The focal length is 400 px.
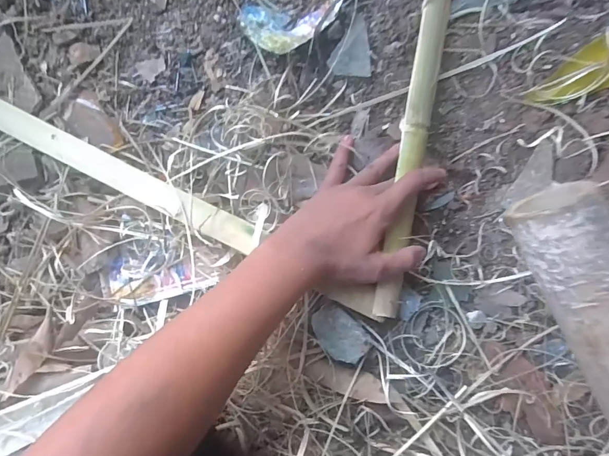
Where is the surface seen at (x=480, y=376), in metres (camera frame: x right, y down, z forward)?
(0.164, 0.138, 0.374)

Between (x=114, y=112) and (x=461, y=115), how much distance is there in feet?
1.144

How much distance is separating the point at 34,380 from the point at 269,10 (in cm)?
42.7

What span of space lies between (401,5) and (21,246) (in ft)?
1.479

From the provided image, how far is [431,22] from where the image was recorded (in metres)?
0.393

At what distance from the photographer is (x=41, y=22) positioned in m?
0.423

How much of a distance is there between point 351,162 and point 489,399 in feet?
0.856

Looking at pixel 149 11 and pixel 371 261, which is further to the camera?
pixel 149 11

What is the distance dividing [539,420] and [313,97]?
15.04 inches

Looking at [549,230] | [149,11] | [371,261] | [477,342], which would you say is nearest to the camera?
[549,230]

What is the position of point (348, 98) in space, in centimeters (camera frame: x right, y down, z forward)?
(4.5, -13.3, 41.8)

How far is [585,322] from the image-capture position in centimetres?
20.7

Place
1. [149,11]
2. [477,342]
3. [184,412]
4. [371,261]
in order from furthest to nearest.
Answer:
[149,11] → [477,342] → [371,261] → [184,412]

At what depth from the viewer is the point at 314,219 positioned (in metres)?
0.341

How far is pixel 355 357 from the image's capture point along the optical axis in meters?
0.361

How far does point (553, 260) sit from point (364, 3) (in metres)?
0.338

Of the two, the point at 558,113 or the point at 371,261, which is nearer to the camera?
the point at 371,261

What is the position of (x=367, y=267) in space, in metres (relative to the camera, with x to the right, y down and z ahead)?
(0.052, 0.033, 0.333)

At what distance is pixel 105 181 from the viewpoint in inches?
14.96

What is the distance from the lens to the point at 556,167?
1.256 feet

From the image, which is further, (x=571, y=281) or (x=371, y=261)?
(x=371, y=261)

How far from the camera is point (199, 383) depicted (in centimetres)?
23.8

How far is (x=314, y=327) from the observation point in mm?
383
